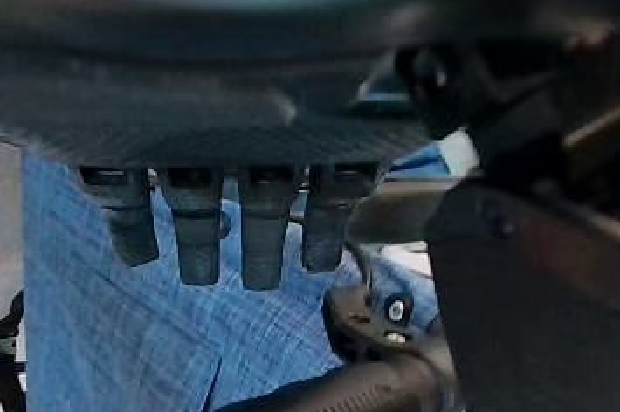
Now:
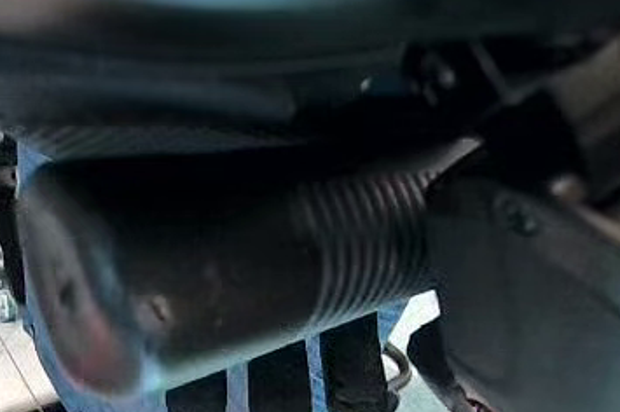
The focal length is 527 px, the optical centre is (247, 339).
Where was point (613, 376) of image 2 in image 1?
on the gripper
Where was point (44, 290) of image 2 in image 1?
on the gripper
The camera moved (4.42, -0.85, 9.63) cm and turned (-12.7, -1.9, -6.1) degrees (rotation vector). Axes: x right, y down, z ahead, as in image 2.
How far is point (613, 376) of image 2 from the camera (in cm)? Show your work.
Match in image 1: it moves with the camera, so can't triangulate
Depth by eye ≈ 5.8 cm
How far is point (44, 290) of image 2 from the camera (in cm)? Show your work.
Match in image 1: it moves with the camera, so can't triangulate
Depth by eye ≈ 7.3 cm
